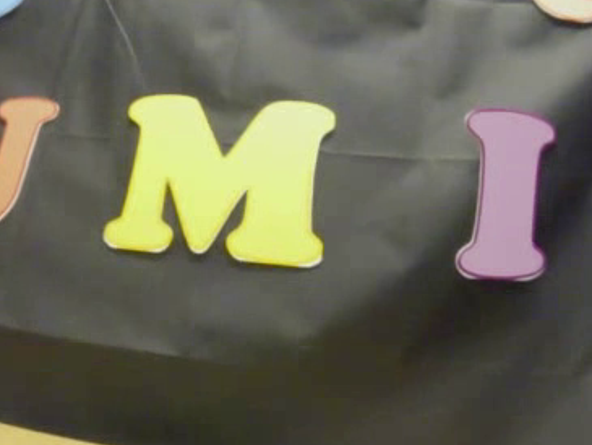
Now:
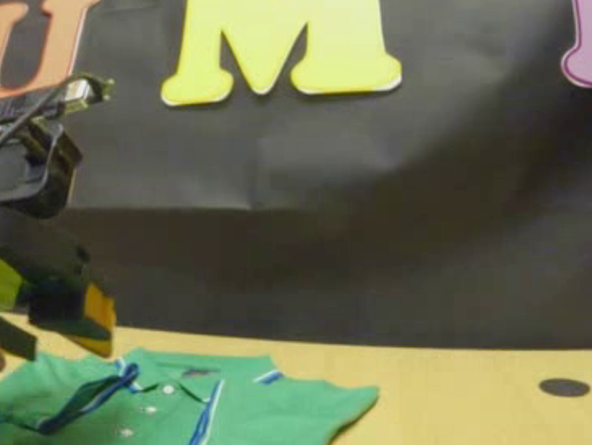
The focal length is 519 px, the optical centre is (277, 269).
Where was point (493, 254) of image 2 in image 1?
[375, 402]
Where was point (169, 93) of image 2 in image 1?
[112, 235]
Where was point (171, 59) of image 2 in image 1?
[117, 200]
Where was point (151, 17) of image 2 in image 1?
[102, 150]
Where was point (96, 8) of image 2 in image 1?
[50, 127]
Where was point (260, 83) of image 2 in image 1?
[197, 243]
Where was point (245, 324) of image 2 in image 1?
[166, 444]
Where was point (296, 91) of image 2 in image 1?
[228, 256]
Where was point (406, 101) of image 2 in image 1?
[322, 279]
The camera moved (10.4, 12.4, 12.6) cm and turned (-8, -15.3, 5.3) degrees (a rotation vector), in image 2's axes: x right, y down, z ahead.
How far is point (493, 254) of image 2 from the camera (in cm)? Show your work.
In image 1: (375, 402)
Lens distortion: too large to triangulate
Depth ~ 59.2 cm
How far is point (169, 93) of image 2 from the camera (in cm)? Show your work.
In image 1: (112, 235)
Lens distortion: too large to triangulate
Depth ~ 68.6 cm
